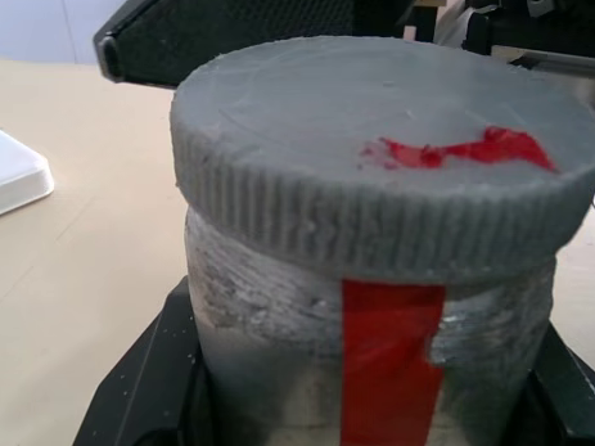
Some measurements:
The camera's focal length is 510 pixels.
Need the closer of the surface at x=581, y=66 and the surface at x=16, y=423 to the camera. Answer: surface at x=581, y=66
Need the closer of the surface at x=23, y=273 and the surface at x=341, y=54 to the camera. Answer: surface at x=341, y=54
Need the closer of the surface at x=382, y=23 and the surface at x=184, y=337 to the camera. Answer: surface at x=184, y=337
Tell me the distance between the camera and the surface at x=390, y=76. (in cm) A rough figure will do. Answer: 7
